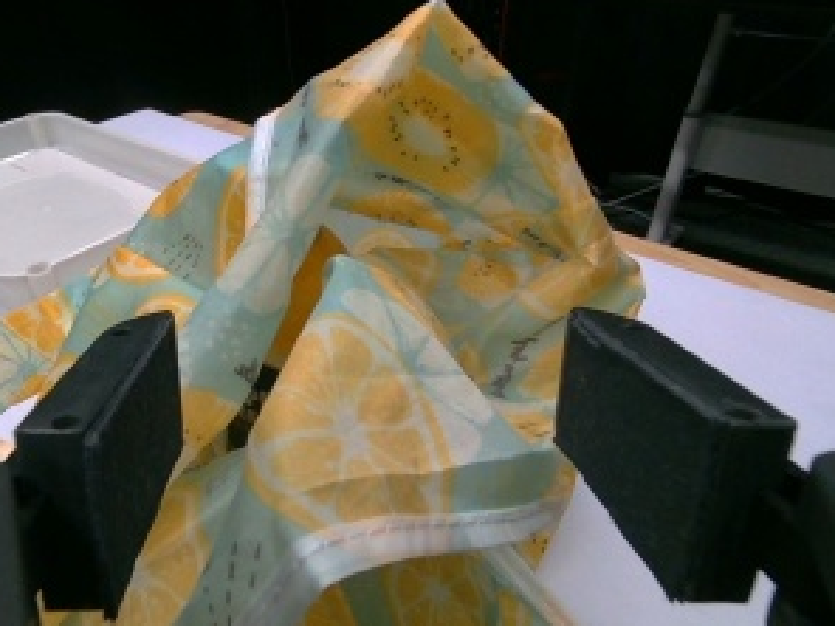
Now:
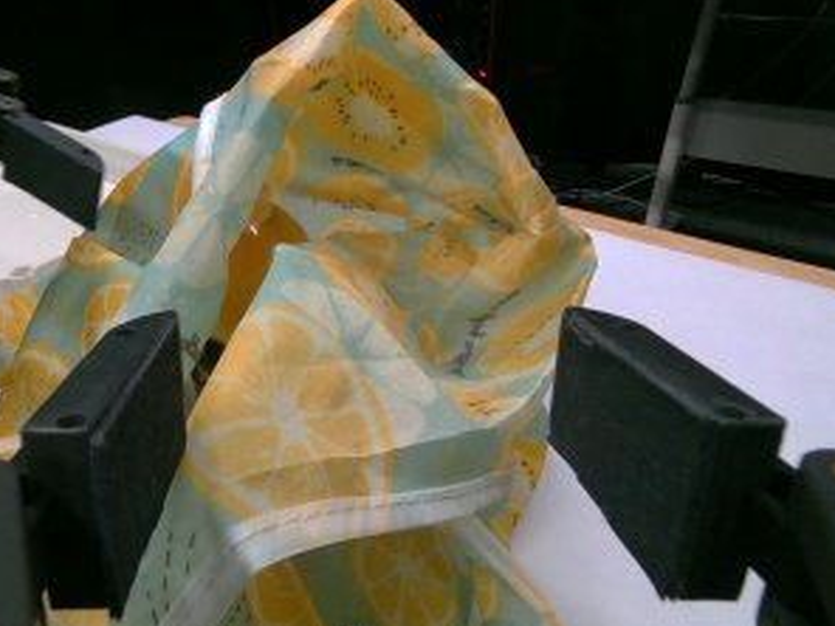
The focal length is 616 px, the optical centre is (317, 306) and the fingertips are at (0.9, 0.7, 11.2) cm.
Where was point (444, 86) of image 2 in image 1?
[507, 109]
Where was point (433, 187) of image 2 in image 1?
[481, 208]
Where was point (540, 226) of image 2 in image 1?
[596, 255]
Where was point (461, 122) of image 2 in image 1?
[519, 146]
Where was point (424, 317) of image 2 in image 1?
[466, 336]
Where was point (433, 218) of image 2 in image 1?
[471, 236]
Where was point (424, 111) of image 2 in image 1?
[481, 133]
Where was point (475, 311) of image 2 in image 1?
[519, 334]
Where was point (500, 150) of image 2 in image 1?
[561, 176]
